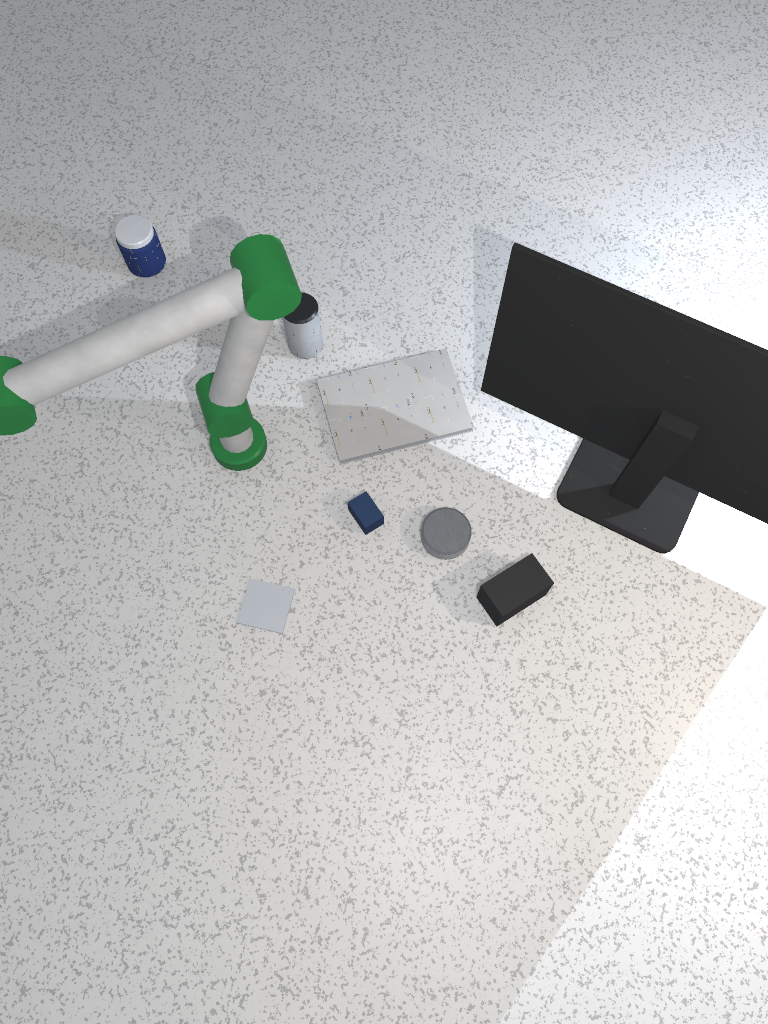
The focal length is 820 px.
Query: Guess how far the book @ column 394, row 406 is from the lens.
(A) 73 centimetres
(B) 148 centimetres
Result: (B) 148 centimetres
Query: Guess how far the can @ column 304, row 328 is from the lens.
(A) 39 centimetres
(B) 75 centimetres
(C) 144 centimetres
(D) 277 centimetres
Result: (C) 144 centimetres
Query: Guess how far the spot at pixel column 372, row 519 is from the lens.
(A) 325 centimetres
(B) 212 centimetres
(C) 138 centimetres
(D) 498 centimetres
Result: (C) 138 centimetres
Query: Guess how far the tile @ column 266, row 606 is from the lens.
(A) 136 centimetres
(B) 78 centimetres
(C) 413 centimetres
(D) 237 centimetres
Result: (A) 136 centimetres
